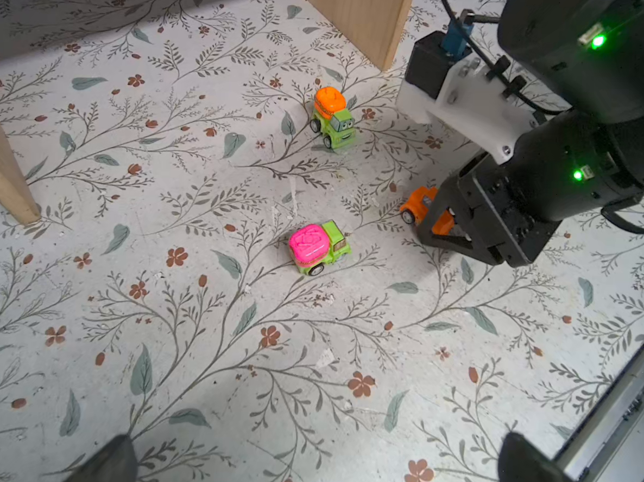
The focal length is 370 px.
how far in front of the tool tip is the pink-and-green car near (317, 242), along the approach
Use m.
0.19
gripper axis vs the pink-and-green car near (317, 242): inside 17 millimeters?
no
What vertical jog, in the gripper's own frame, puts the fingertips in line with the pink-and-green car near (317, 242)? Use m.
0.03 down
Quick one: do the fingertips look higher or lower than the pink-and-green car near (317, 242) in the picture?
lower
